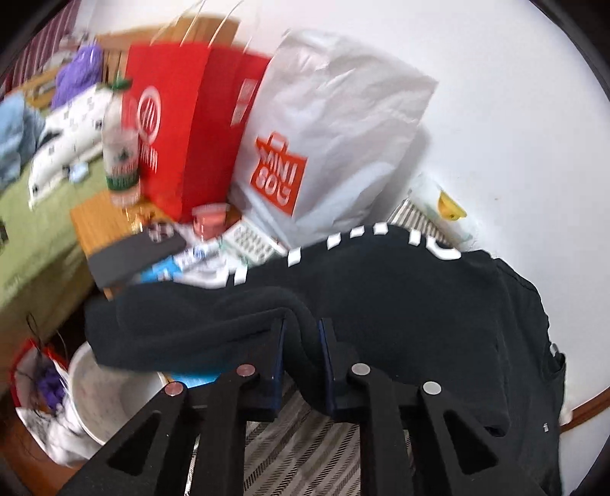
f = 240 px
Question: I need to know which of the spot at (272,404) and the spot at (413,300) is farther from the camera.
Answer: spot at (413,300)

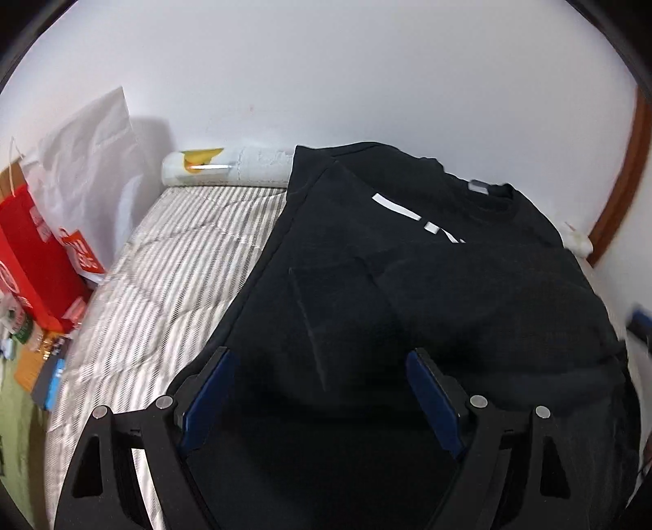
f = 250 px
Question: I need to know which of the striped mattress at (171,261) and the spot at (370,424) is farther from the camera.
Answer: striped mattress at (171,261)

